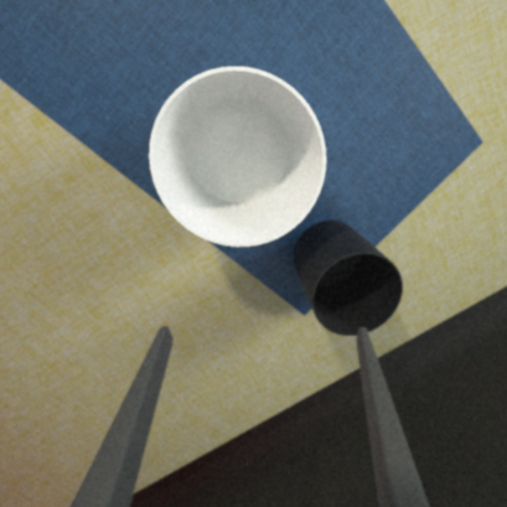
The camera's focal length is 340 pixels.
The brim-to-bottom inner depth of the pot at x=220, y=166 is 0.064 m.
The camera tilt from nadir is 22 deg.
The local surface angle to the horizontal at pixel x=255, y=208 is 75 deg.
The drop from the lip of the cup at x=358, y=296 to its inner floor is 0.075 m.
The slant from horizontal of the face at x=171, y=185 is 82 deg.
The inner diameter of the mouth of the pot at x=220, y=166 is 0.097 m.
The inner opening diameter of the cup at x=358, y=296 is 0.063 m.
